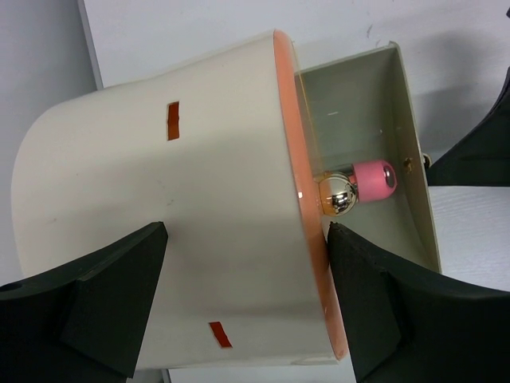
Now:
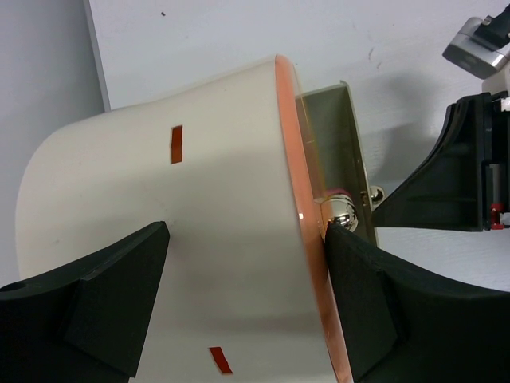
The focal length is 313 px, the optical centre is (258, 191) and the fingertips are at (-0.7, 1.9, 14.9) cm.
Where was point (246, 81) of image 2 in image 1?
[244, 57]
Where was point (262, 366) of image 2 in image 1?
[261, 343]
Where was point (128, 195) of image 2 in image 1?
[125, 176]
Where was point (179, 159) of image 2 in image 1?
[176, 135]
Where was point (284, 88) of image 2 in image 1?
[283, 65]
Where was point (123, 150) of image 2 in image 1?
[118, 128]
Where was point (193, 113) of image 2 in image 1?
[190, 90]
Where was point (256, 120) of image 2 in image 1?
[254, 98]
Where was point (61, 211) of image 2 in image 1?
[58, 194]
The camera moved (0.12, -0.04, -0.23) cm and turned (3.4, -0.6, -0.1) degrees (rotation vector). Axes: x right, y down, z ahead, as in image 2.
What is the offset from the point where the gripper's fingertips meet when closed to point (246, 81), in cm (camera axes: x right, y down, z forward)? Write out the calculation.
Same point in image 1: (244, 57)
Lens distortion: small
Without the rotation = (244, 57) rotated by (-3.4, 0.6, 0.1) degrees = (248, 78)
Shift in y = 78 − 81 = -3 px, too small to triangulate
Estimated depth ≈ 16.0 cm
Right of the camera = (x − centre x) × depth ÷ focal length = (246 − 258) × 16.0 ÷ 313 = -0.6 cm
Down from the camera = (y − centre y) × depth ÷ focal length = (81 − 191) × 16.0 ÷ 313 = -5.6 cm
Offset = (right, down, depth) − fingertips = (-0.6, -5.6, 16.0) − (-0.7, 1.9, 14.9) = (0.1, -7.5, 1.1) cm
Is that point where the fingertips would close? no
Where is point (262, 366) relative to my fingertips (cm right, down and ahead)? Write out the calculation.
Same point in image 1: (261, 343)
Lens distortion: small
Without the rotation = (261, 343) rotated by (-3.4, 0.6, 0.1) degrees = (264, 367)
Shift in x = 264 − 262 = 2 px, too small to triangulate
Estimated depth ≈ 15.7 cm
Right of the camera = (x − centre x) × depth ÷ focal length = (262 − 258) × 15.7 ÷ 313 = 0.2 cm
Down from the camera = (y − centre y) × depth ÷ focal length = (366 − 191) × 15.7 ÷ 313 = 8.8 cm
Offset = (right, down, depth) − fingertips = (0.2, 8.8, 15.7) − (-0.7, 1.9, 14.9) = (0.9, 6.9, 0.8) cm
Is that point where the fingertips would close? no
